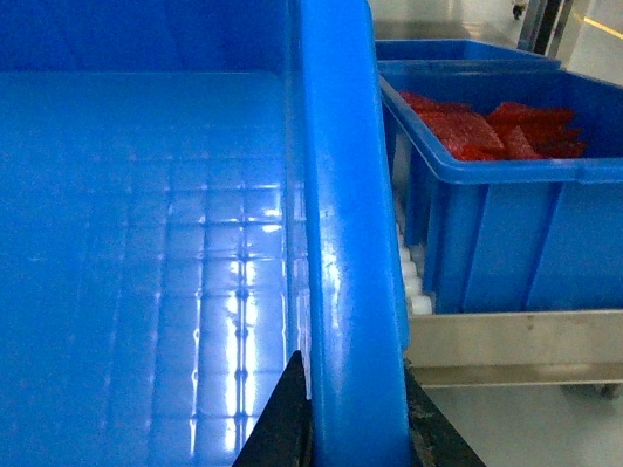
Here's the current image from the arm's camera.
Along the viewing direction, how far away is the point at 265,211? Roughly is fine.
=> About 0.27 meters.
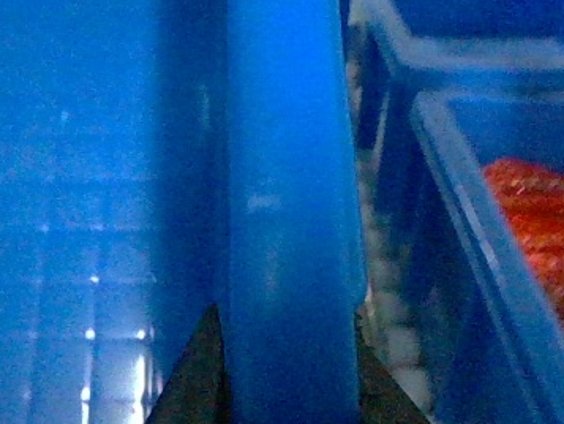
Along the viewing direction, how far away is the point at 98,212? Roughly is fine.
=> About 0.25 meters.
